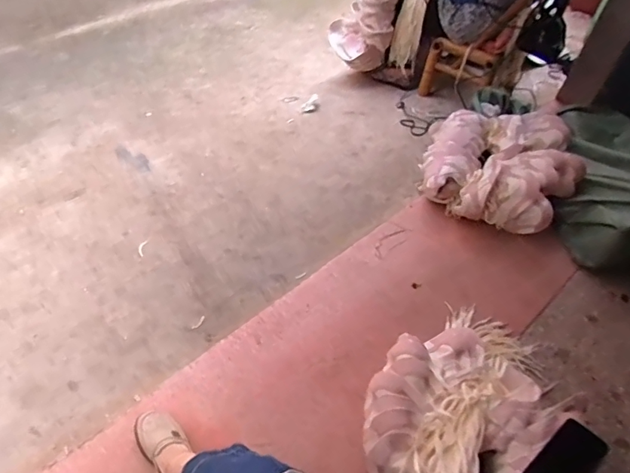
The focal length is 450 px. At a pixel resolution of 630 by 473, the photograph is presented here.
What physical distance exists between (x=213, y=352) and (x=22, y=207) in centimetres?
93.3

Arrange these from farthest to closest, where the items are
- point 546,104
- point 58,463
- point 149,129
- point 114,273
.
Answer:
point 546,104, point 149,129, point 114,273, point 58,463

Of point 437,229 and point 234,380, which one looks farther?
point 437,229

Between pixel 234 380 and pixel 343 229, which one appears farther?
pixel 343 229

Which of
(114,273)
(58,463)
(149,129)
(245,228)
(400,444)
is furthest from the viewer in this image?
(149,129)

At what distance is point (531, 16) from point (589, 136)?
510 mm

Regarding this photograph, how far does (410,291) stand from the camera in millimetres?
1271

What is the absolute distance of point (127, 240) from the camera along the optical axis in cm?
137.0

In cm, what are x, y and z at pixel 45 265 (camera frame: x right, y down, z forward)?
(-80.4, 8.8, 130.0)

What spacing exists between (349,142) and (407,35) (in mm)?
586

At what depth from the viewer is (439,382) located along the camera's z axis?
91.5cm

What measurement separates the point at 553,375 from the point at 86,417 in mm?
1106

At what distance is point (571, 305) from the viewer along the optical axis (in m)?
1.28

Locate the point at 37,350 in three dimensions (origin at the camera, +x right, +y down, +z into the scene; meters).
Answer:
(-0.700, 0.287, 1.093)

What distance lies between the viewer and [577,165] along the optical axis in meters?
1.39

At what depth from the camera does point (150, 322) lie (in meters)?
1.15

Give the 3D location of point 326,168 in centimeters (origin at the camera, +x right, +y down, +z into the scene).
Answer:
(4.1, -24.3, 161.7)

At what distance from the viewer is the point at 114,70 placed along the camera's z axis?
2.17 metres

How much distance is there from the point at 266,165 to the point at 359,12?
87.6 cm

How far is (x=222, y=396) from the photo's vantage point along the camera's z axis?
3.293 ft

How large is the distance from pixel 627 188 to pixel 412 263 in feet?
2.10

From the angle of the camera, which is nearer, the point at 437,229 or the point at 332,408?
the point at 332,408

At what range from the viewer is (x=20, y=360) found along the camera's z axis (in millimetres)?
1072
